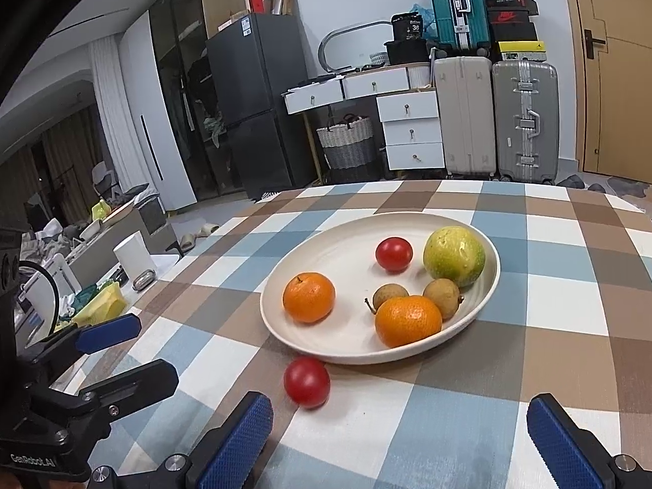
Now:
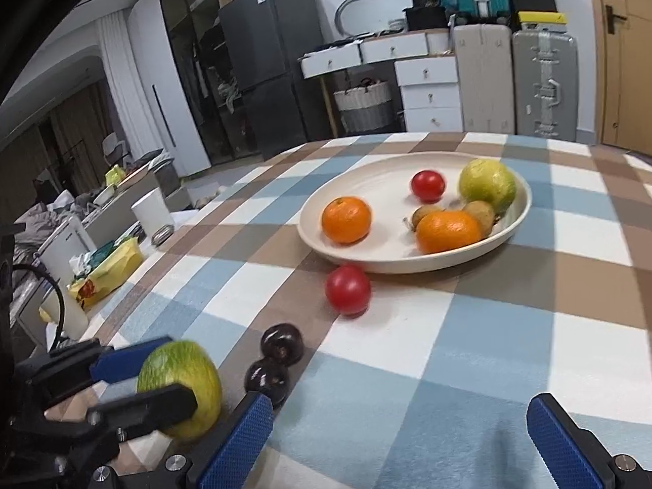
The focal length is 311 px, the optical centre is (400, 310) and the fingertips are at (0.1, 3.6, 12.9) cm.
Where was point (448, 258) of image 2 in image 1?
[408, 350]
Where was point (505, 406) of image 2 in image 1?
out of view
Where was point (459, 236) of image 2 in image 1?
[418, 327]
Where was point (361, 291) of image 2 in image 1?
[319, 385]
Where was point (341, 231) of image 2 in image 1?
[302, 311]
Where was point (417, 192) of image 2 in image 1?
[382, 262]
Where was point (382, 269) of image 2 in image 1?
[341, 361]
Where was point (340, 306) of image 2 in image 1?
[299, 400]
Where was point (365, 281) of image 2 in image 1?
[324, 374]
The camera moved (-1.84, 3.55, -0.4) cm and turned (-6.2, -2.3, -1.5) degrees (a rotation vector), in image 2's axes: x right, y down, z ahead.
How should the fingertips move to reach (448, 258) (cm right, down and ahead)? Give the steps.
Same point in image 1: (408, 350)
Lens distortion: small
Without the rotation = (408, 350) rotated by (6.2, 2.3, 1.5) degrees = (420, 317)
Parallax in y = 317 - 258 = 59 px
Pixels from centre = 317 - 310 = 7 px
Depth = (focal length * move down - pixels from centre * move ahead) / parallax = (311 * 3.55 - 7 * (-0.4)) / 59 = (1104.05 - (-2.8)) / 59 = 1106.85 / 59 = 18.8 cm
Right of the camera = (x - centre x) * depth / focal length = (448 - 400) * 18.8 / 311 = 2.9 cm
Down from the camera = (y - centre y) * depth / focal length = (258 - 310) * 18.8 / 311 = -3.1 cm
From the fingertips = (right, down, depth) - fingertips = (2.9, -3.1, 18.8) - (0.1, 3.6, 12.9) = (2.8, -6.7, 5.9) cm
Between the fingers? no
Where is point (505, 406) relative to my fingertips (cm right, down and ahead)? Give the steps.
Same point in image 1: out of view, so can't triangulate
Depth by eye ≈ 13.6 cm
Right of the camera ≈ 5.0 cm
Down from the camera ≈ 4.5 cm
From the fingertips = (right, down, depth) - fingertips = (5.0, 4.5, 13.6) - (0.1, 3.6, 12.9) = (4.9, 0.9, 0.7) cm
Between the fingers? maybe
